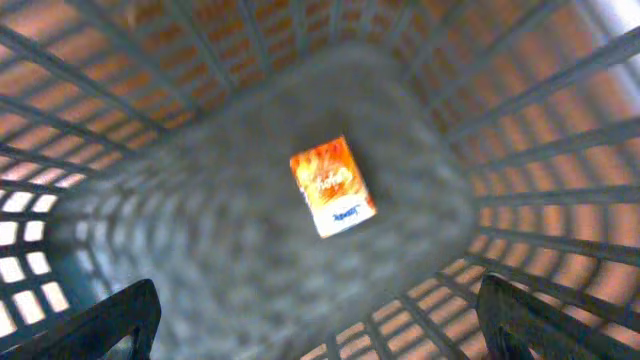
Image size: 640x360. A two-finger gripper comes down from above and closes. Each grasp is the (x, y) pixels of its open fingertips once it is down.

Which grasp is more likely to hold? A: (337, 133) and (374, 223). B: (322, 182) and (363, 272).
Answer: A

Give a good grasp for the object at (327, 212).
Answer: [[294, 204], [367, 172]]

